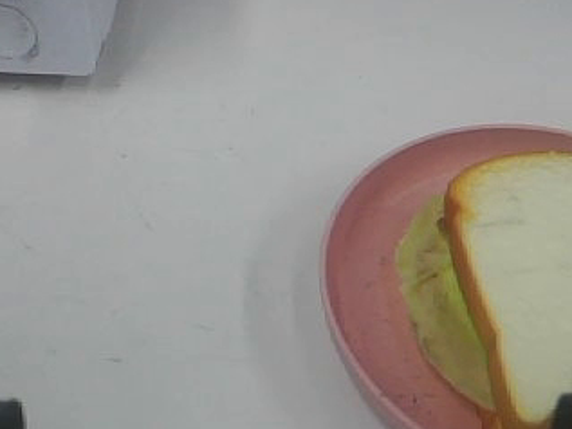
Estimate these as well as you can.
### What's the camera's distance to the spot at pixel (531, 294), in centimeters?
37.7 centimeters

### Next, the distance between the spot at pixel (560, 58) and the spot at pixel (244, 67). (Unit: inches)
7.8 inches

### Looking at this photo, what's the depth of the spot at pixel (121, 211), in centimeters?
46.8 centimeters

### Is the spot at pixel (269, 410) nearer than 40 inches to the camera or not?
Yes

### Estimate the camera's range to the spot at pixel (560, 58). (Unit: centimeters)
56.9 centimeters

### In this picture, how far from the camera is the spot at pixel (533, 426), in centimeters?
34.5 centimeters

